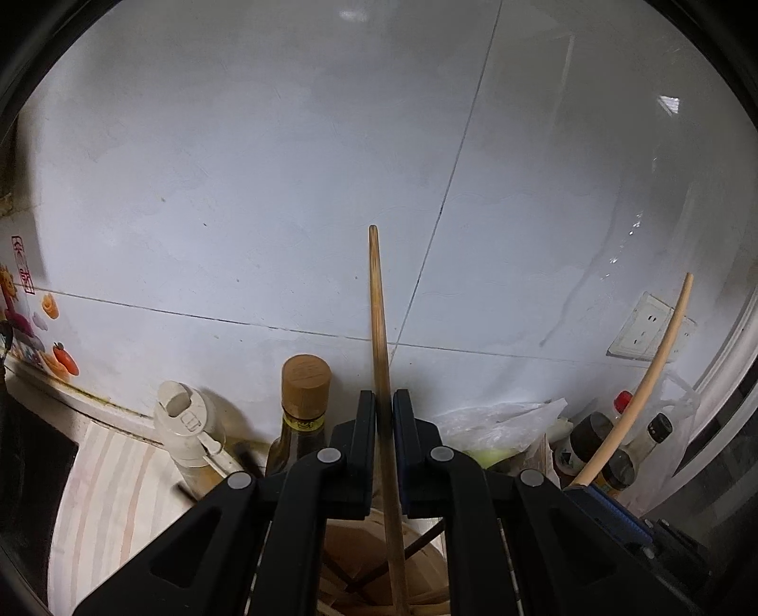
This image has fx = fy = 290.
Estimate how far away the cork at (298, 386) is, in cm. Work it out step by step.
Actual span ≈ 3.1 cm
Endpoints: (281, 386), (329, 388)
Apparent span = √((329 − 281)² + (388 − 386)²) = 48 px
Depth = focal length × actual span ÷ apparent span = 290 × 3.1 ÷ 48 = 18.7 cm
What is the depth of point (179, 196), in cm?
14.3
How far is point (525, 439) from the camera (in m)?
0.265
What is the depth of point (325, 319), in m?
0.213
